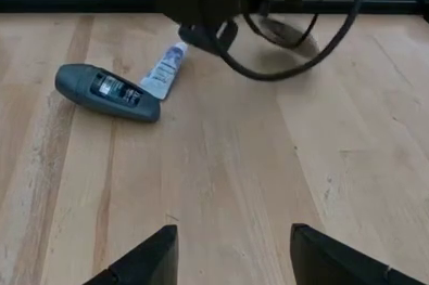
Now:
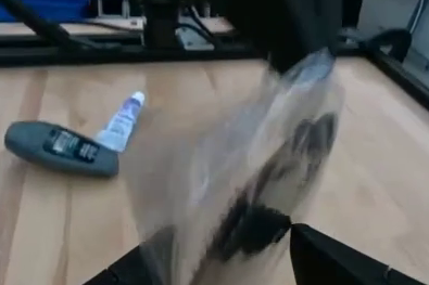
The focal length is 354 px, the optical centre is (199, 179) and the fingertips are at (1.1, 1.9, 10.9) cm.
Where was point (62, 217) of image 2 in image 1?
[106, 157]
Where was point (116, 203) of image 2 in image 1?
[157, 148]
